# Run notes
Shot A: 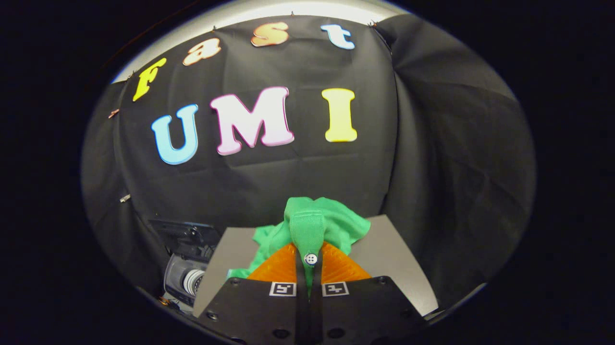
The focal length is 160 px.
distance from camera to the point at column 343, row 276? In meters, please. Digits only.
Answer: 0.080
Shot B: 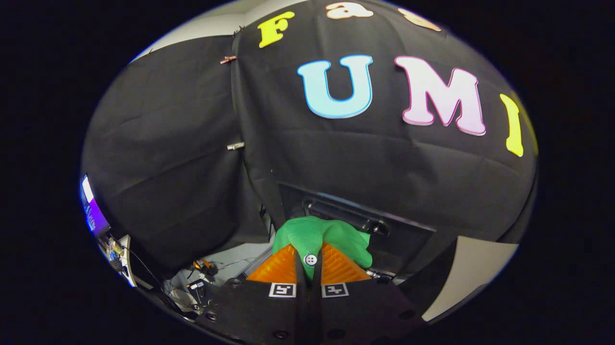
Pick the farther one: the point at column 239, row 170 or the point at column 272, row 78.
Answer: point at column 239, row 170
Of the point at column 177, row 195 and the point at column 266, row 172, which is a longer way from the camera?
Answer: point at column 266, row 172
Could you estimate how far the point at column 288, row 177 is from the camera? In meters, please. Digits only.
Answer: 0.864
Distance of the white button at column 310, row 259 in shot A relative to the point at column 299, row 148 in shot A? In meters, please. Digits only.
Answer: 0.643
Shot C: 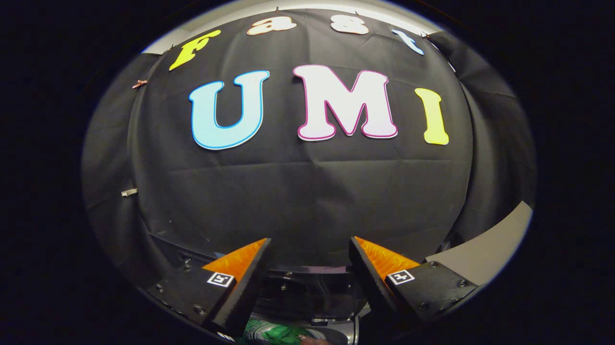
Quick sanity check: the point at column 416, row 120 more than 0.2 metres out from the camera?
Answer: yes
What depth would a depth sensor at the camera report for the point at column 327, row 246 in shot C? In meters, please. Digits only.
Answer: 0.541
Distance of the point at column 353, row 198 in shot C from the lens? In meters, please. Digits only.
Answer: 0.510
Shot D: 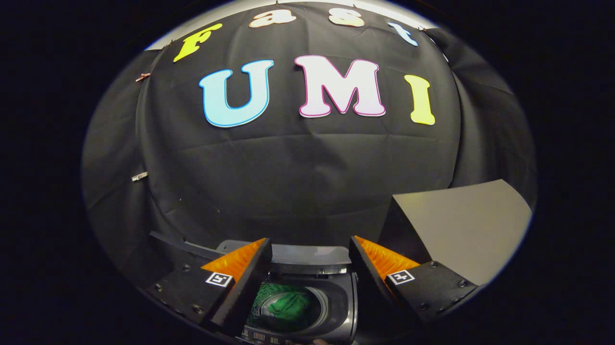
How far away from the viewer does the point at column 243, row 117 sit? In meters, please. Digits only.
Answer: 0.498
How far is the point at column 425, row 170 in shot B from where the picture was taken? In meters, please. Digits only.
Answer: 0.488
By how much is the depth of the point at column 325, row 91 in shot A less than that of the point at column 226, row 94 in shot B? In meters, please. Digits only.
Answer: 0.096
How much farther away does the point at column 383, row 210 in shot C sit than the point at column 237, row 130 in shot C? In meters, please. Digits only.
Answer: 0.091
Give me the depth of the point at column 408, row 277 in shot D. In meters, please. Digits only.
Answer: 0.061
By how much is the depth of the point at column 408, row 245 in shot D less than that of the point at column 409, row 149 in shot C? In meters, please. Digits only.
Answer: 0.349
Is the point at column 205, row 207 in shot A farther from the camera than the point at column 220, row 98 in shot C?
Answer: yes
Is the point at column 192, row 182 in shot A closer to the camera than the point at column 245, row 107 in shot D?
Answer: no
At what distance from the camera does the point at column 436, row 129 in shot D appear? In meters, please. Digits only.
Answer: 0.557
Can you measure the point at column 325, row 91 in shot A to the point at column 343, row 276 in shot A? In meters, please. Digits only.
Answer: 0.762
